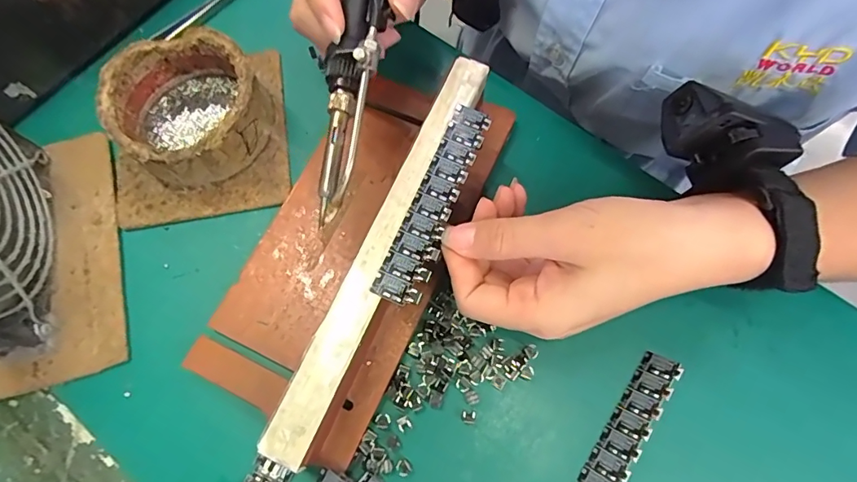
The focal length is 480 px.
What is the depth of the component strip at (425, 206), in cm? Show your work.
Edge pixels: (480, 112), (391, 301)
True size: about 10.3 cm
Size in the image = sqrt((480 - 391)^2 + (301 - 112)^2) = 209 px
Depth = focal length * true size / size in the image = 480 * 10.3 / 209 = 23.7 cm
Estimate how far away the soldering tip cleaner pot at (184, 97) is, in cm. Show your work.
Edge pixels: (96, 107), (273, 107)
True size: about 10.2 cm
Size in the image = 273 - 96 = 177 px
Depth = focal length * true size / size in the image = 480 * 10.2 / 177 = 27.7 cm
